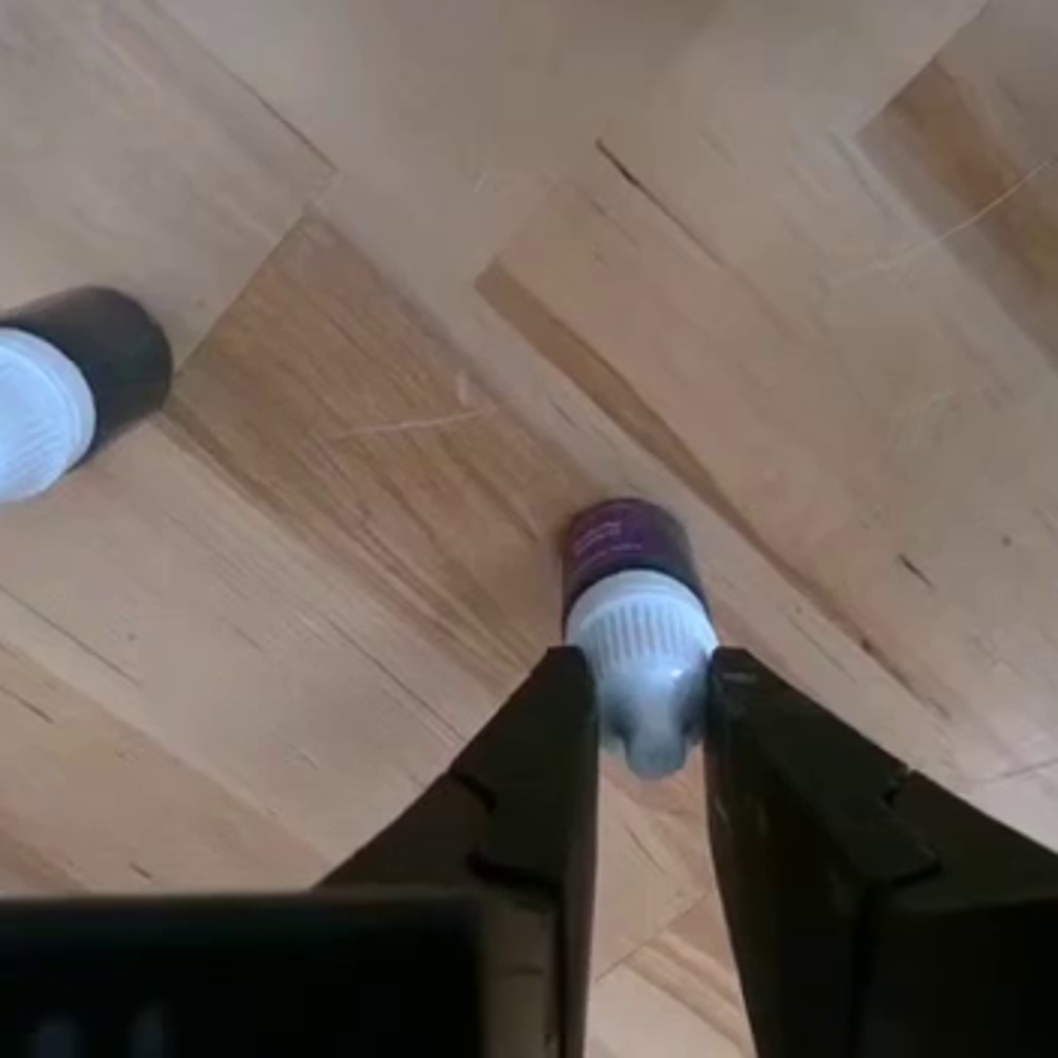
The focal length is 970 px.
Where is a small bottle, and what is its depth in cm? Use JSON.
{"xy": [629, 581], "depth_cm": 11.3}
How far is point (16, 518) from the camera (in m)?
0.14
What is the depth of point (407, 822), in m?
0.07
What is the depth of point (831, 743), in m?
0.08
